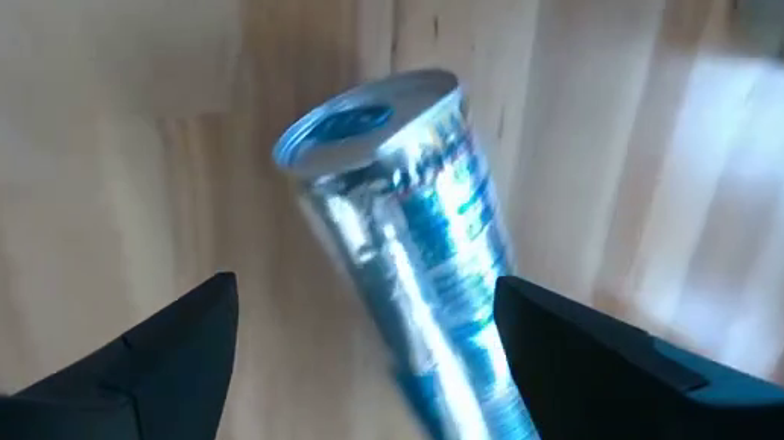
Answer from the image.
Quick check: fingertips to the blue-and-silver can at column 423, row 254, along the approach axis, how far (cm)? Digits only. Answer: 0.9
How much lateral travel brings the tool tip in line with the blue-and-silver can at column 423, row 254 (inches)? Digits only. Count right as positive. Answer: 0.4
